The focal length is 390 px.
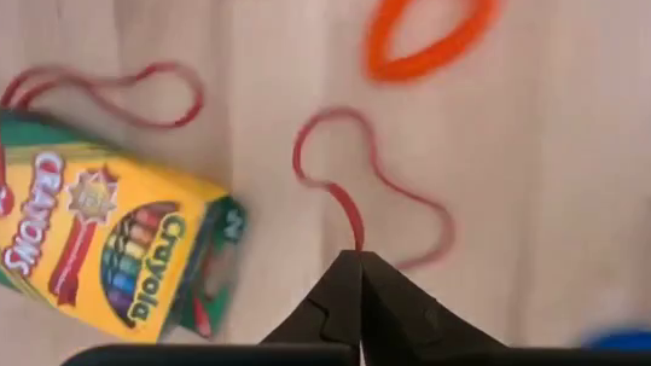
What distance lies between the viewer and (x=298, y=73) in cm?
16.8

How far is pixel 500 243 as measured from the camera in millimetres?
168

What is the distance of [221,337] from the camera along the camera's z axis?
18.6 centimetres

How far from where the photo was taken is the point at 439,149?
166 millimetres

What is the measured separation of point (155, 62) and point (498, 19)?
0.477ft

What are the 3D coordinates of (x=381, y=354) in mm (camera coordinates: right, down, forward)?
(11, 34, 75)

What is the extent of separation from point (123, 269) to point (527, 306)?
0.17 meters

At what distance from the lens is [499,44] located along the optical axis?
0.523 feet

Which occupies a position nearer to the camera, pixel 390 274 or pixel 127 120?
pixel 390 274

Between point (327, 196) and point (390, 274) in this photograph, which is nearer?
point (390, 274)

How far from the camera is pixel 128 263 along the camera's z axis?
6.19 inches

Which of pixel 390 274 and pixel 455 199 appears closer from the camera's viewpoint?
pixel 390 274

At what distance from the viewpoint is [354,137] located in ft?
0.56

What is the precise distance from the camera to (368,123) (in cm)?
16.8

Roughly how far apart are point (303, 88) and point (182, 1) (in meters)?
0.06

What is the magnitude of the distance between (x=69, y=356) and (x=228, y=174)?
0.13 m

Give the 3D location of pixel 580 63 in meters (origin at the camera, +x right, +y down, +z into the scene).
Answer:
(0.102, -0.048, 0.157)

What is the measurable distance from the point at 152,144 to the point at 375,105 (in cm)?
10.1

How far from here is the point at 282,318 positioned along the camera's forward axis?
18.2 centimetres

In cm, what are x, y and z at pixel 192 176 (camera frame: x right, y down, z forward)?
(-6.0, -0.3, 17.7)

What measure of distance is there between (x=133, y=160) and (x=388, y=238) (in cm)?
11.6
